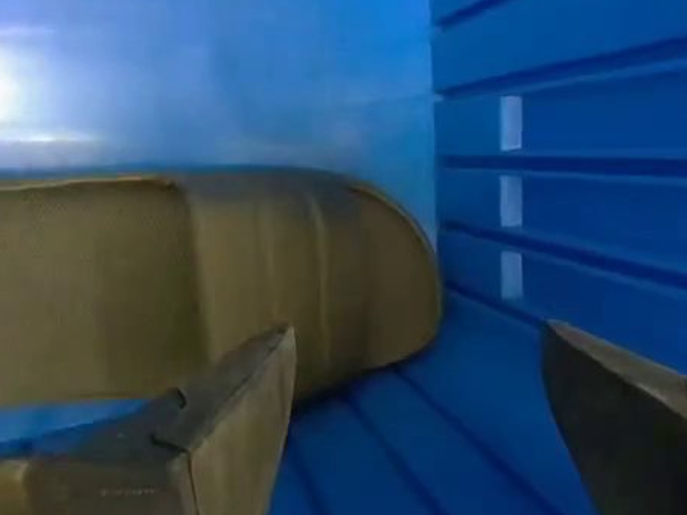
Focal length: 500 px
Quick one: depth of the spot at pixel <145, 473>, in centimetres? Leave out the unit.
4.9
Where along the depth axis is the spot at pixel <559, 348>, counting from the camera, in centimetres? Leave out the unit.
9.5
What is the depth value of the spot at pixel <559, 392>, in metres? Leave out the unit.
0.095
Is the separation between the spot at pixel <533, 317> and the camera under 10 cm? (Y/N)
N
